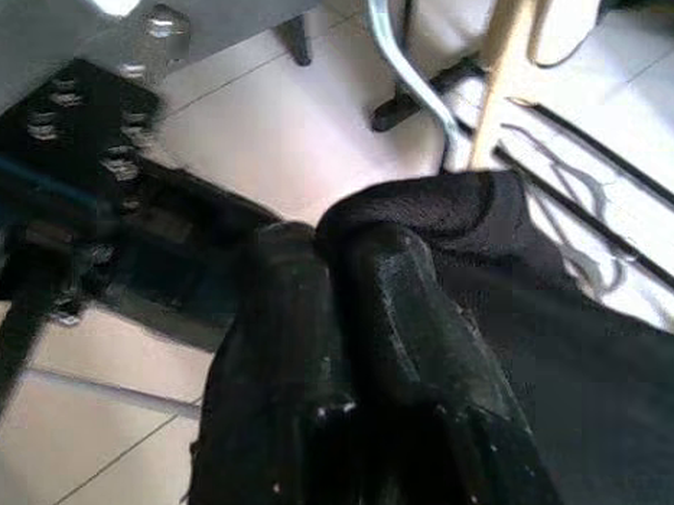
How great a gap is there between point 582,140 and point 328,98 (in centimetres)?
47.4

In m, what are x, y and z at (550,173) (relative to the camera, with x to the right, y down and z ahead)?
(0.374, -0.138, 1.038)

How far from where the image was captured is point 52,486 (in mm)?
814

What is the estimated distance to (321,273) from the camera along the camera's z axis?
0.253 ft

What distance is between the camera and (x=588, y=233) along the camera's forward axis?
0.98m

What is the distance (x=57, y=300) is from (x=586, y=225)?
0.98 m

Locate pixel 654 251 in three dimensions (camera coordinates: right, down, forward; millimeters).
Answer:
(521, -1, 977)

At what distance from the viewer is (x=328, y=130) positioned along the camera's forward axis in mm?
1092

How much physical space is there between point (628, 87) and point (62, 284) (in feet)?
4.10

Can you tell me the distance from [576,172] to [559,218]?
0.10 metres

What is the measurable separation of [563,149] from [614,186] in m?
0.11

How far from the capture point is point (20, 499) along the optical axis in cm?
80.7

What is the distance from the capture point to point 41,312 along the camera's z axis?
12.6 centimetres

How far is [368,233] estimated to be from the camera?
0.274 feet

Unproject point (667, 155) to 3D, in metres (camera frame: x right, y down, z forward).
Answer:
(0.594, -0.175, 1.073)

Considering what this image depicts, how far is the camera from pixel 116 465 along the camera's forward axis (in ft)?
2.69

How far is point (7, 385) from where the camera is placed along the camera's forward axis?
11.6 cm
